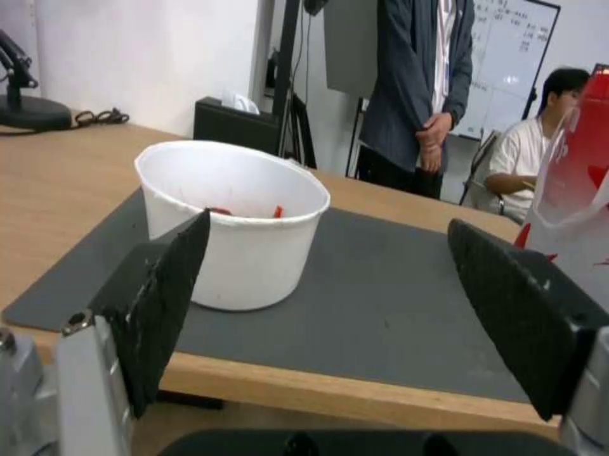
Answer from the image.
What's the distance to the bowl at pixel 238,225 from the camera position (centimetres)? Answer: 28.1 cm
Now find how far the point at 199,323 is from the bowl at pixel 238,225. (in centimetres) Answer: 9.3 cm
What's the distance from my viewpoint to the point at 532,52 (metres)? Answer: 2.798 m
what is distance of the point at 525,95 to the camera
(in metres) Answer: 2.909 m
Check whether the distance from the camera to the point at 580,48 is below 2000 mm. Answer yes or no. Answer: no
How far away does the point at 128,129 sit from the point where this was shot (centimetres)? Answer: 78.1 cm
